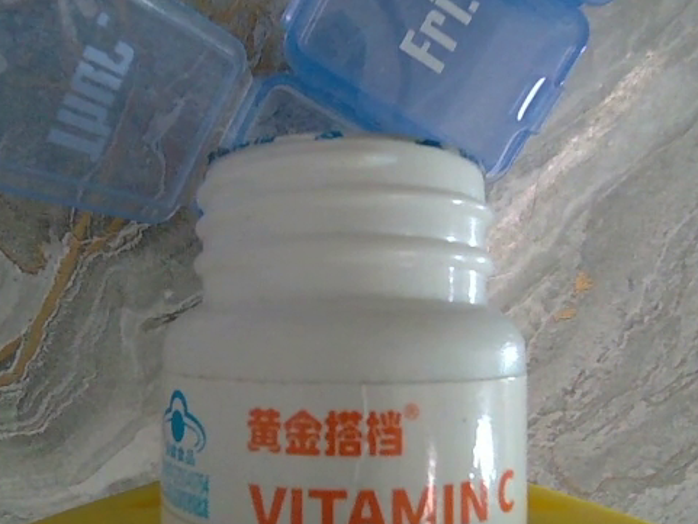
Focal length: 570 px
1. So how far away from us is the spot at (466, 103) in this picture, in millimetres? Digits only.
87
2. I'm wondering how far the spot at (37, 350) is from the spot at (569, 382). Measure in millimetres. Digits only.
115
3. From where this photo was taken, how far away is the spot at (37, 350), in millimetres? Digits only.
110
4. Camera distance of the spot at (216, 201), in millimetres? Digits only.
64
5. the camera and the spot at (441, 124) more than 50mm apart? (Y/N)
Y
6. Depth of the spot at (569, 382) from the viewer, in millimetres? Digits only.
131
